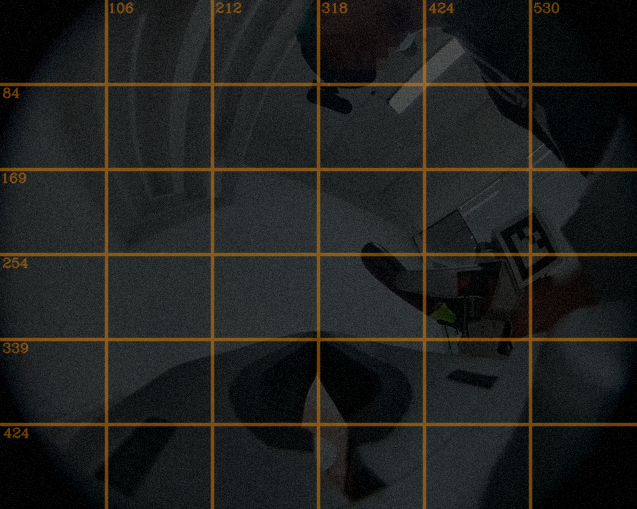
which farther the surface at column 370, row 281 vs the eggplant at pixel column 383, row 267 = surface at column 370, row 281
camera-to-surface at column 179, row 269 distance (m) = 0.60
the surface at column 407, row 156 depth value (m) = 2.39
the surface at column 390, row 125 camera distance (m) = 1.85
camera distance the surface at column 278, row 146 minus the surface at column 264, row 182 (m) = 0.71
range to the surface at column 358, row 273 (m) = 1.33
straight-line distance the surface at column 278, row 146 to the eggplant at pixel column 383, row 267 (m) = 2.48
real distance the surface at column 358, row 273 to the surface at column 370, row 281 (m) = 0.16
